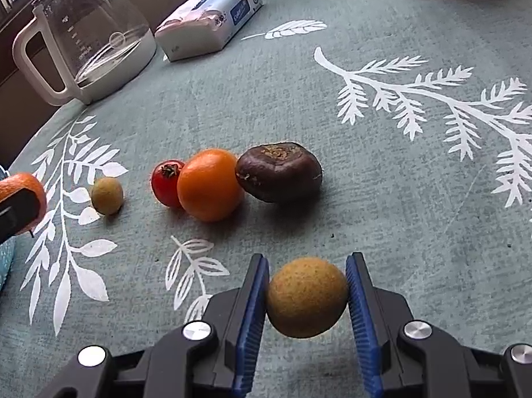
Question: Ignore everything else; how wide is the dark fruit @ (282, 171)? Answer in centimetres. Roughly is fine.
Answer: 4

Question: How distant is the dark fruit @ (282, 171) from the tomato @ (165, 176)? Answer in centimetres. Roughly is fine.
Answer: 8

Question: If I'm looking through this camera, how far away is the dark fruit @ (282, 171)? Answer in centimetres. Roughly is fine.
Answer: 17

